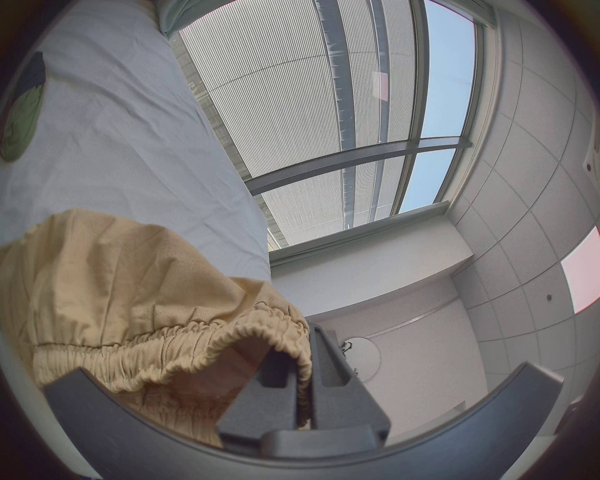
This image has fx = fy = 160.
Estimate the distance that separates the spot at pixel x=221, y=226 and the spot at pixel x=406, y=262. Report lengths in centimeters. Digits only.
212
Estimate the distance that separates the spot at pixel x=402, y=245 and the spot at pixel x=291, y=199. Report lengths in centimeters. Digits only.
161
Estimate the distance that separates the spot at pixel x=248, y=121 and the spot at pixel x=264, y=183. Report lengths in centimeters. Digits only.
52
